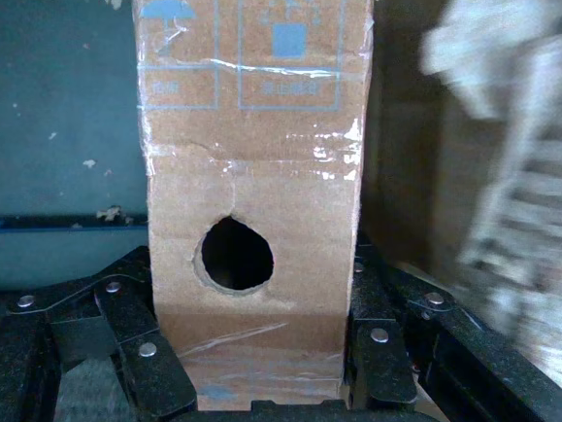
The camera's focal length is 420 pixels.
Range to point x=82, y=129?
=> Along the camera's viewing axis, point x=82, y=129 is 0.277 m out.
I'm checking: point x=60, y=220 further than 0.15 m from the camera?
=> Yes
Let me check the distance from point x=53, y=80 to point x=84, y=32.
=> A straight line from point x=53, y=80 to point x=84, y=32 would be 0.037 m long.
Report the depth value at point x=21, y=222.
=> Relative to the camera, point x=21, y=222 sits at a depth of 0.285 m.
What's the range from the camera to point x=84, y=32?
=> From the viewpoint of this photo, point x=84, y=32 is 0.262 m away.
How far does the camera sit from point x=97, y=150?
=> The photo places point x=97, y=150 at a depth of 0.282 m.
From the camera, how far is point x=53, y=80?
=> Point x=53, y=80 appears at a camera distance of 0.266 m.
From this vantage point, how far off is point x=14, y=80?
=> The camera depth at point x=14, y=80 is 0.263 m.
